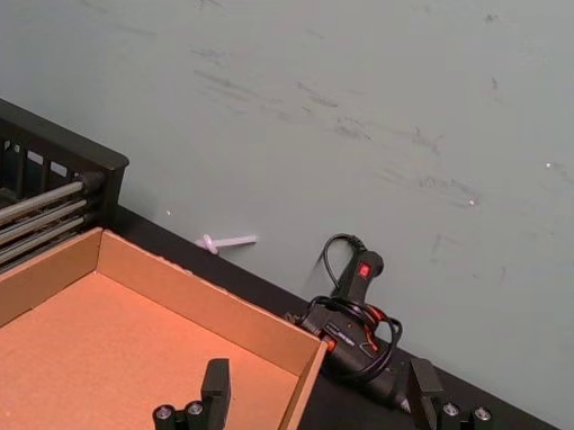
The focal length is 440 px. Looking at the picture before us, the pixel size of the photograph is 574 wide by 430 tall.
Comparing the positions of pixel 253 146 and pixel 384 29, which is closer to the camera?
pixel 384 29

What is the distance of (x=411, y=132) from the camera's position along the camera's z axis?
36.3 centimetres

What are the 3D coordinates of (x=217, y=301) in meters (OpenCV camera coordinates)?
(-0.053, 0.066, 0.338)

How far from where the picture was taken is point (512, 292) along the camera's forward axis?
0.37 m

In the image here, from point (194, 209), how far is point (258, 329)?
0.560ft

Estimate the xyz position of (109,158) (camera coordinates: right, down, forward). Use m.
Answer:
(-0.141, -0.045, 0.360)

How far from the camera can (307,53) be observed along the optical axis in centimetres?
37.5

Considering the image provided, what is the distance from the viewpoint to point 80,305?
12.89 inches

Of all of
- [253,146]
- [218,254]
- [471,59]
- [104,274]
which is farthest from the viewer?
[218,254]

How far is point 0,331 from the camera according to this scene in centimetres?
28.4

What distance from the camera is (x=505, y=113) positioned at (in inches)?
13.18

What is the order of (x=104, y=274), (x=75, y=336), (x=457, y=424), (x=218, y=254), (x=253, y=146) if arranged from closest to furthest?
(x=457, y=424) < (x=75, y=336) < (x=104, y=274) < (x=253, y=146) < (x=218, y=254)

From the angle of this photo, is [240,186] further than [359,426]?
Yes

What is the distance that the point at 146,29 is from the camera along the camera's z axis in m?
0.42

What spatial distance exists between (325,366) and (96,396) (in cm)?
16.5

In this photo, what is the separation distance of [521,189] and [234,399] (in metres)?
0.27

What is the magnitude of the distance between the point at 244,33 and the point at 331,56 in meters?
0.08

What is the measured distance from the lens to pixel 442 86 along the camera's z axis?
0.35 metres

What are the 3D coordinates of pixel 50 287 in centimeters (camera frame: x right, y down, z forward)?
(-16.9, 5.2, 31.8)

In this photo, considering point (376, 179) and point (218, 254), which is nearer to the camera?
point (376, 179)

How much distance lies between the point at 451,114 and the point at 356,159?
85 mm

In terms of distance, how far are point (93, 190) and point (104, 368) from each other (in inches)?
5.27

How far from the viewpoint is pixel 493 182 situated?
35.2 cm
